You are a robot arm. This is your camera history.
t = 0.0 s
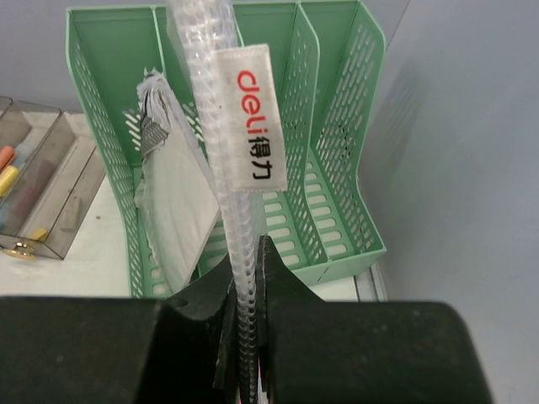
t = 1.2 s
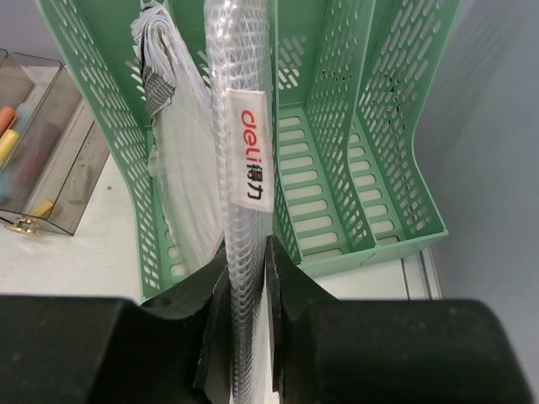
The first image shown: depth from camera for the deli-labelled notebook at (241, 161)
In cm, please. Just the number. 7.2
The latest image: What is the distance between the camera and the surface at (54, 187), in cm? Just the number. 44.5
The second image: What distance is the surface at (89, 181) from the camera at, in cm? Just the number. 43.6
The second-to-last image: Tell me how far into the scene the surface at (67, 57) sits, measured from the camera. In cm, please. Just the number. 28.7
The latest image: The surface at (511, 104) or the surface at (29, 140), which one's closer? surface at (511, 104)
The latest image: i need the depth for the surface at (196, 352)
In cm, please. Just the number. 6.1
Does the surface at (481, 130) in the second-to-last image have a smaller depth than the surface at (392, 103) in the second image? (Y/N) Y.
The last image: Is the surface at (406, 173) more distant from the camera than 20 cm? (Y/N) Y.
